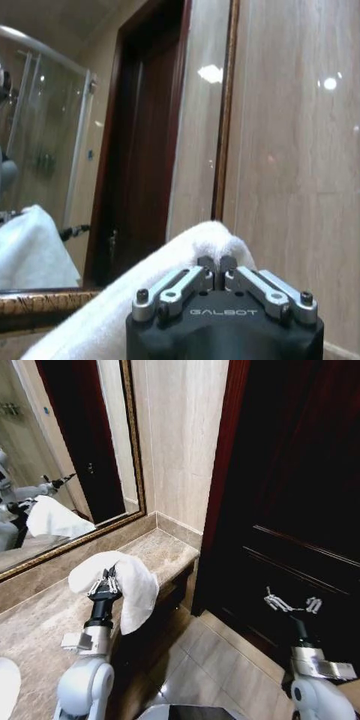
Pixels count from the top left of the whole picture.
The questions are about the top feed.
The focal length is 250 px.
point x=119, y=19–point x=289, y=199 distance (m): 1.606
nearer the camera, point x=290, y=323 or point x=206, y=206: point x=290, y=323
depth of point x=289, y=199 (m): 0.688
